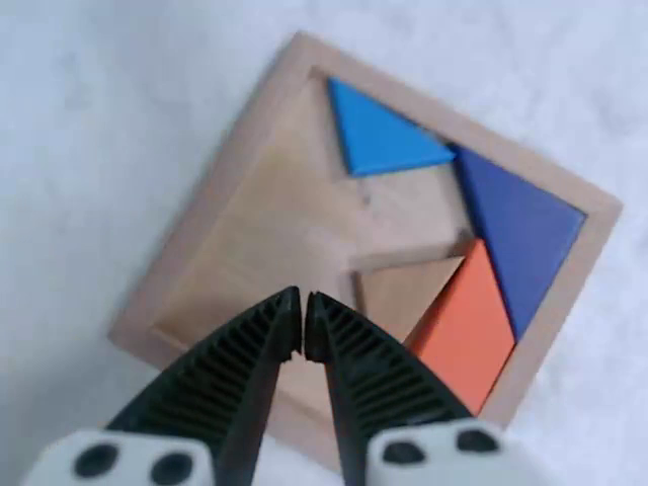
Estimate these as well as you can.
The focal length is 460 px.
1. I'd like the distance from the camera to the light blue triangle at x=383, y=138. I need it in inches. Round it. Format: JSON
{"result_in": 6}
2. distance camera the dark blue triangle at x=521, y=237
I need it in inches. Round it. Format: JSON
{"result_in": 6}
3. Camera distance of the spot at pixel x=647, y=299 (inches)? Round it. Format: JSON
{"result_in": 6}
4. What's the depth to the spot at pixel x=34, y=71 (inches)? Round it. Format: JSON
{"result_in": 7}
5. Estimate depth: the spot at pixel x=42, y=273. I need it in inches. Round it. Format: JSON
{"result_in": 6}
6. depth of the spot at pixel x=416, y=102
I need it in inches. Round it. Format: JSON
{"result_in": 6}
